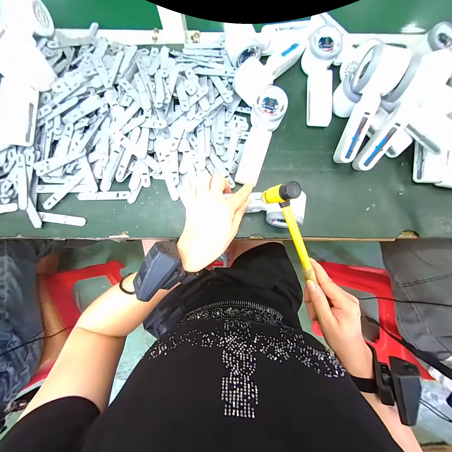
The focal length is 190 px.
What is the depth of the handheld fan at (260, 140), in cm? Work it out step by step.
Endpoints: (277, 86), (238, 183)
Real span ≈ 18.9 cm
Span in pixels = √((277 − 238)² + (183 − 86)²) = 105 px
Depth = focal length × real span / span in pixels = 190 × 18.9 / 105 = 34.2 cm
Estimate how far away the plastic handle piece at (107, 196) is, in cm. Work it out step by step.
Endpoints: (77, 196), (130, 195)
Real span ≈ 9.6 cm
Span in pixels = √((130 − 77)² + (196 − 195)²) = 53 px
Depth = focal length × real span / span in pixels = 190 × 9.6 / 53 = 34.4 cm
